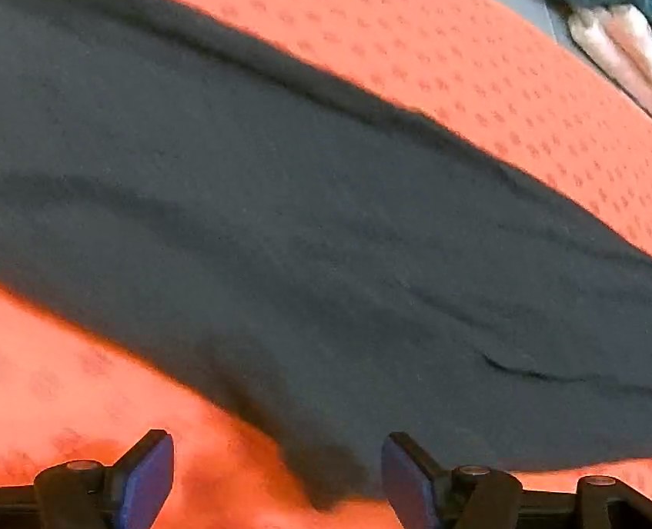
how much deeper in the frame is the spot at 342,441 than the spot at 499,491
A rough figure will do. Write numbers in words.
Four inches
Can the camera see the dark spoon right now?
No
